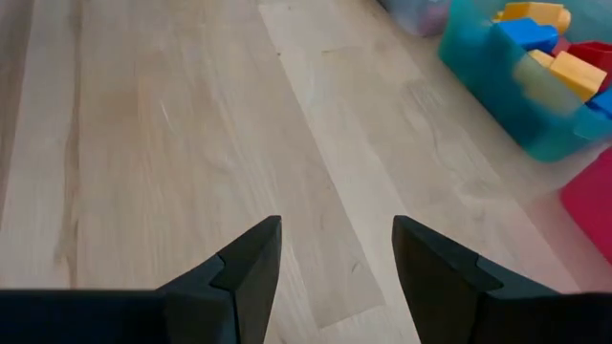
Question: Suppose the left side of the image were blacked out. Would the red block at pixel (x=594, y=52) be hidden?
Answer: no

Question: Should someone behind the camera, looking the same way, grab the teal bin at pixel (x=538, y=110) with their right or left hand if they want to reach across their body?
Answer: left

